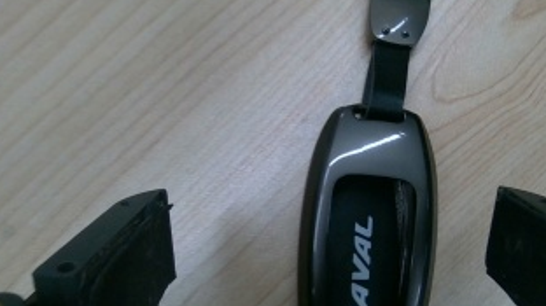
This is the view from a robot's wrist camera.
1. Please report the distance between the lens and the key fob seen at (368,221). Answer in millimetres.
115 millimetres.
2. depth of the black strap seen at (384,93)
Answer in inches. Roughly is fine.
5 inches.
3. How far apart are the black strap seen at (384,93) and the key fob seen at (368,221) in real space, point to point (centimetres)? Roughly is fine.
4 centimetres.
